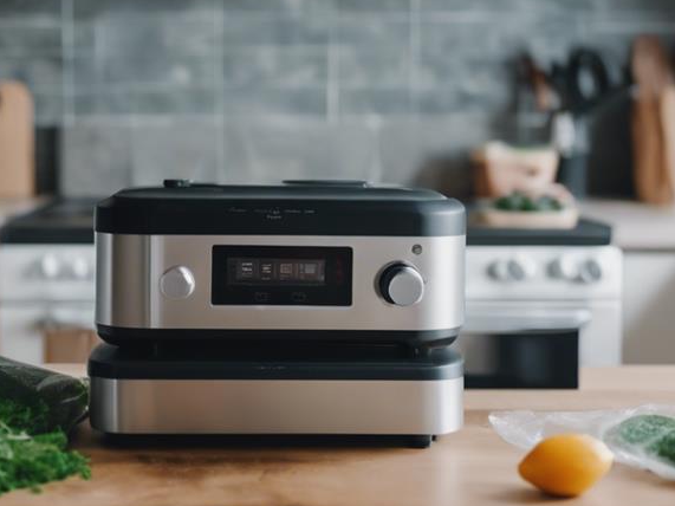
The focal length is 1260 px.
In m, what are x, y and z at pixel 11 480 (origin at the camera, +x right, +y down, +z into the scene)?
(-0.28, 0.20, 1.10)

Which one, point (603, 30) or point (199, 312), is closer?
point (199, 312)

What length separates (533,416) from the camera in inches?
53.0

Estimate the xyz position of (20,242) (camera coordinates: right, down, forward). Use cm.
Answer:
(-70, -2, 277)

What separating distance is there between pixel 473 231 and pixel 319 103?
93 centimetres

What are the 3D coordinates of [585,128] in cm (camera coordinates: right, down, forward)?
(71, -36, 364)

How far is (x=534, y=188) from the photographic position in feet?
11.0

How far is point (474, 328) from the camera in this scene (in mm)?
2223

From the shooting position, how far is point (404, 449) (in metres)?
1.26

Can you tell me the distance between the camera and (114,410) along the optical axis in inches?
48.3

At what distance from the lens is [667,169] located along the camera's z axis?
11.4ft

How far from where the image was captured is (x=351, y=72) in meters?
3.61

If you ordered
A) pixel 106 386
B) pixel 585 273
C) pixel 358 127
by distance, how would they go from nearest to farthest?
pixel 106 386 → pixel 585 273 → pixel 358 127

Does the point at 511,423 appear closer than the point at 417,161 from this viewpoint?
Yes

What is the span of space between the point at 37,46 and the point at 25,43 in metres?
0.04

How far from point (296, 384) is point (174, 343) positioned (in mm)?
137

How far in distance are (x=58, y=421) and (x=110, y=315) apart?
5.1 inches

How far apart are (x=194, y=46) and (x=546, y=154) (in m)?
1.04

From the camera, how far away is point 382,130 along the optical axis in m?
3.60

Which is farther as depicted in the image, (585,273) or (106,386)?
(585,273)

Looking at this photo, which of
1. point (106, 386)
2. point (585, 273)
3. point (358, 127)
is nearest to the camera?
point (106, 386)

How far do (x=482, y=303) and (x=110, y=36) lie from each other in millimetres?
1432

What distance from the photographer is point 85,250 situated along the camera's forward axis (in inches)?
109
